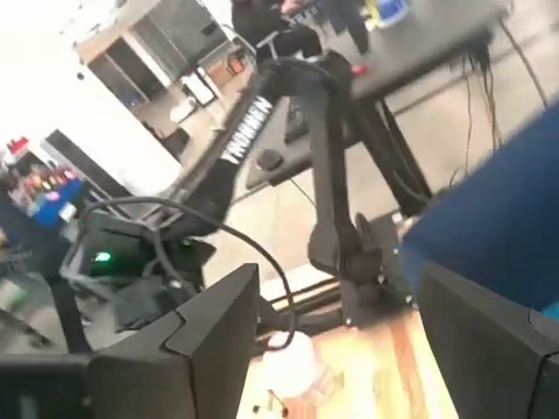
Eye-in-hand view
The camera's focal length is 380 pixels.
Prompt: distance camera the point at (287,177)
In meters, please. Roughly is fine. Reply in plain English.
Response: The point at (287,177) lies at roughly 1.08 meters from the camera.

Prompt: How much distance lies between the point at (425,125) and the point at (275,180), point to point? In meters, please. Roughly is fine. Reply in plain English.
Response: Measured point to point, the point at (425,125) and the point at (275,180) are 1.55 meters apart.

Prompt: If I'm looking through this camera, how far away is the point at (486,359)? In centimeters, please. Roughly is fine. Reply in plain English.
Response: Looking through the camera, the point at (486,359) is about 7 centimeters away.

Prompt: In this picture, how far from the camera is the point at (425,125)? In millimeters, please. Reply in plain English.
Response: From the lens, the point at (425,125) is about 2269 millimeters away.

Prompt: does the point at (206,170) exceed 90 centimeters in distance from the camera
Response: no

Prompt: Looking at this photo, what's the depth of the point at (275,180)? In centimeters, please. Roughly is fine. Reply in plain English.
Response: The point at (275,180) sits 109 centimeters from the camera.

